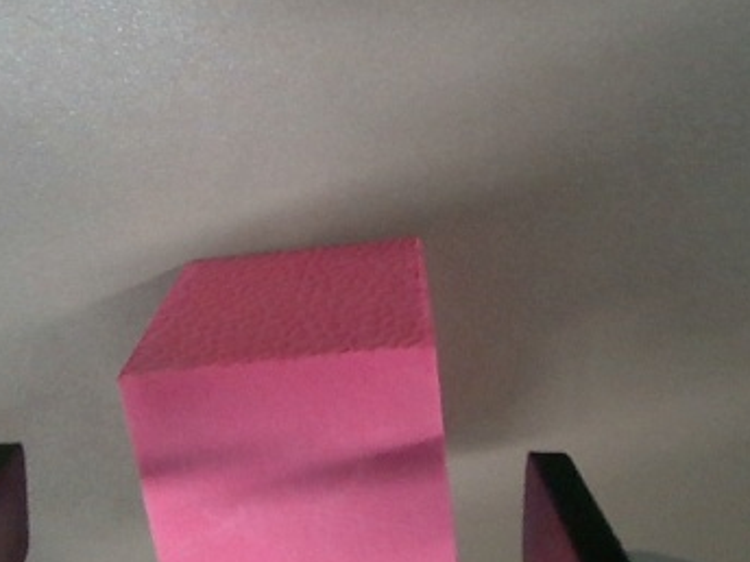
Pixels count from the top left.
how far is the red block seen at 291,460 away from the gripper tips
Something like 0.9 centimetres.
